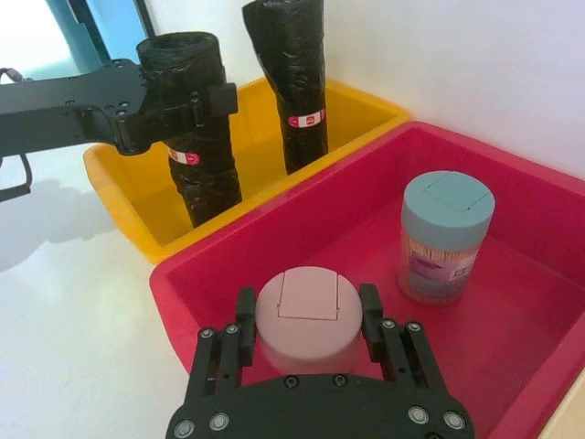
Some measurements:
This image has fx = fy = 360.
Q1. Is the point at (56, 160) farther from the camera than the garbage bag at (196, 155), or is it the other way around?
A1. the point at (56, 160)

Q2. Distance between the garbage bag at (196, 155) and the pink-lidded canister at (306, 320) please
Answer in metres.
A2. 0.153 m

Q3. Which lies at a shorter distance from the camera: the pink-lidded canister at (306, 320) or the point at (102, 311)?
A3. the pink-lidded canister at (306, 320)

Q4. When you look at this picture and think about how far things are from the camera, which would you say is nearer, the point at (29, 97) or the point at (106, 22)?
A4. the point at (29, 97)

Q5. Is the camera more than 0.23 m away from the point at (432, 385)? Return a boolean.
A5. false

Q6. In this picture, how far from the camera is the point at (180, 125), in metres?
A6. 0.224 m

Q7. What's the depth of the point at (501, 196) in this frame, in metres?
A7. 0.255 m

